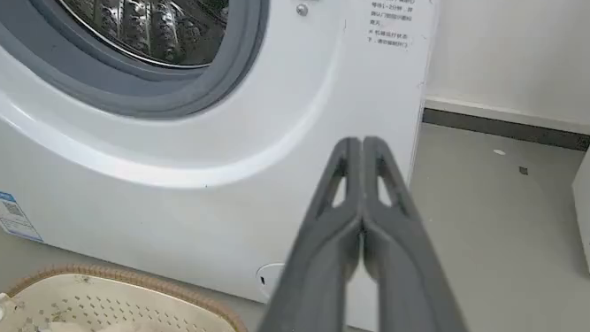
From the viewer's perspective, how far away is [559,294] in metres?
0.63

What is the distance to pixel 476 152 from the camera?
0.87 m

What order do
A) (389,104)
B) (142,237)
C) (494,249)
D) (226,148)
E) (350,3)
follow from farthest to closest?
(494,249) > (142,237) > (226,148) > (389,104) > (350,3)

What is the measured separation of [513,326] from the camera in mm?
603

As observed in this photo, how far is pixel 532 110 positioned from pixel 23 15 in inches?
33.22

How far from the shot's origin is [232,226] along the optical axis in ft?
1.71

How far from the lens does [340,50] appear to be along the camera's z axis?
32.2 centimetres

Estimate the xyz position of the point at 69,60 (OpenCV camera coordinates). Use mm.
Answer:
(-245, -116, 498)

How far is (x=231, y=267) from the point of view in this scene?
58.7 cm

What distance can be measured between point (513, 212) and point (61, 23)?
74.2 centimetres

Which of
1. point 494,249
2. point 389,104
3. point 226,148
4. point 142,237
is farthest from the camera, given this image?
point 494,249

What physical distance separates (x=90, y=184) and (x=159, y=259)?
144 millimetres

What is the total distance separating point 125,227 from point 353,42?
424mm

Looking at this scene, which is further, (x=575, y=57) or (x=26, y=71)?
(x=575, y=57)

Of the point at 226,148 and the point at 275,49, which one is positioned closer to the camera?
the point at 275,49

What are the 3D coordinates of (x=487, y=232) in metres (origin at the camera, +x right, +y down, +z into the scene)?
(0.330, 0.115, 0.723)

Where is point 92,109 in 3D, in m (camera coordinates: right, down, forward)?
(-0.219, -0.063, 0.499)

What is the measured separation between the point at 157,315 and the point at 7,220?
0.33 metres

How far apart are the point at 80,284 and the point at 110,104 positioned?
0.727 ft

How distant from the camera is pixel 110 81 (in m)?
0.49

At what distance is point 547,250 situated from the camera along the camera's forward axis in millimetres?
686

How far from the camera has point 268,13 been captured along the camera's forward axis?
0.35m

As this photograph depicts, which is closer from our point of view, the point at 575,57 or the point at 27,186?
the point at 27,186
